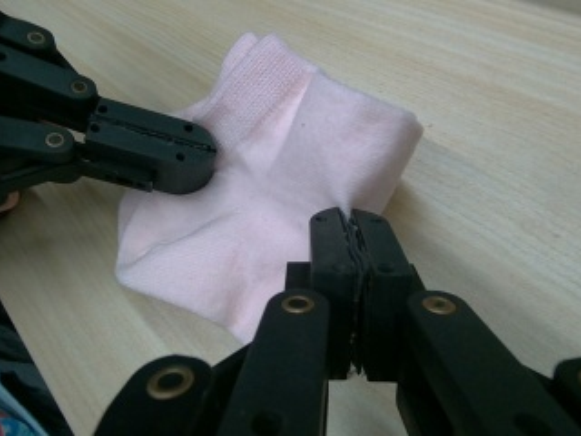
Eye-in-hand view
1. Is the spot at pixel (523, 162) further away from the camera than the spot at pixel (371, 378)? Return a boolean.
True
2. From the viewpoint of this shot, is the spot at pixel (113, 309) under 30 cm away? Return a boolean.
True
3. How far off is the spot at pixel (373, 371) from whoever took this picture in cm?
Roughly 7.6 cm.
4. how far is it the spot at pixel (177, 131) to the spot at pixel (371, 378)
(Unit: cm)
Roughly 10.3 cm.
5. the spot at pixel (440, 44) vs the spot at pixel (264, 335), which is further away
The spot at pixel (440, 44).
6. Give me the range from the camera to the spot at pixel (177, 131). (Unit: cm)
Roughly 13.9 cm.
